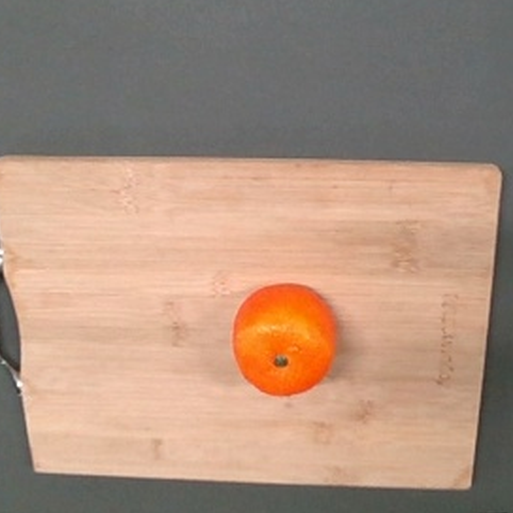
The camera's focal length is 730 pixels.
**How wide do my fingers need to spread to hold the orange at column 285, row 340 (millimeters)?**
65 mm

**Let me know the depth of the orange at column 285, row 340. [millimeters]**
444 mm

